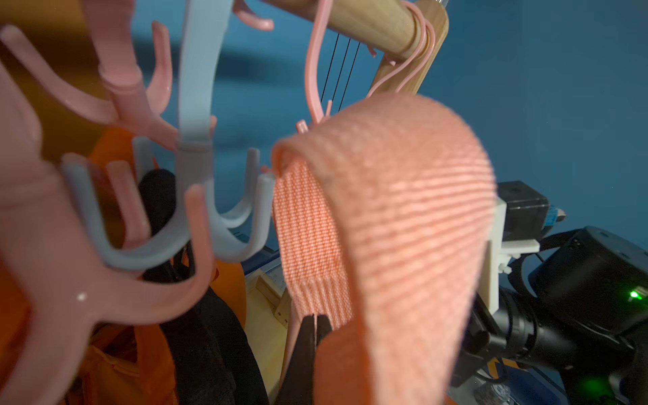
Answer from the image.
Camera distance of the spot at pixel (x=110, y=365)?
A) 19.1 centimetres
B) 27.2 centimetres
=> B
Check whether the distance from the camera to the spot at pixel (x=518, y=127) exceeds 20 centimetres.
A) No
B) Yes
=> B
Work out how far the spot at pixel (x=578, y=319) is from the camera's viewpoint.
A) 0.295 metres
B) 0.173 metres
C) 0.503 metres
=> B
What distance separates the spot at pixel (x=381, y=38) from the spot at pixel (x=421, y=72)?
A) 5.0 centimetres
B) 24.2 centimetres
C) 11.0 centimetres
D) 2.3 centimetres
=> C
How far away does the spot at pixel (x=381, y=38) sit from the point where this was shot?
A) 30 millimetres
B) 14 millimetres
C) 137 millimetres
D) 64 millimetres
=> C
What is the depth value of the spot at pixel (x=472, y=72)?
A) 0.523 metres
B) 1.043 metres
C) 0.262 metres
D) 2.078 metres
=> A
